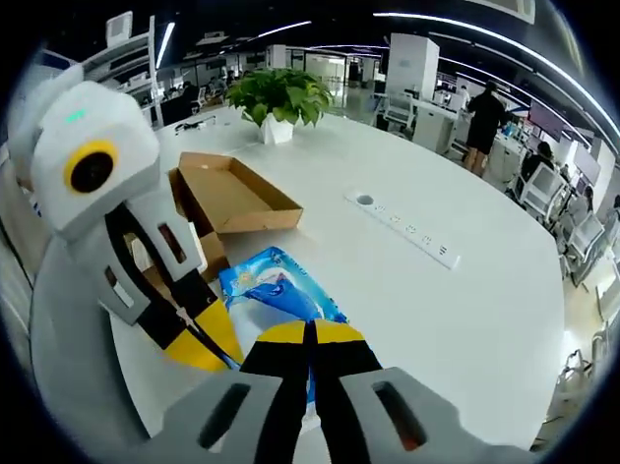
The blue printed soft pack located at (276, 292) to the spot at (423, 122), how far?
122.2 inches

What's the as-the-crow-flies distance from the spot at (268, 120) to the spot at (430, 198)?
22.7 inches

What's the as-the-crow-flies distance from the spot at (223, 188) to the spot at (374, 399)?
17.4 inches

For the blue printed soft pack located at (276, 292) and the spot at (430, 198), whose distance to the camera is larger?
the spot at (430, 198)

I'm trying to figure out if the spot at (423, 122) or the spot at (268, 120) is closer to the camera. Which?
the spot at (268, 120)

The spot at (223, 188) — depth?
16.1 inches

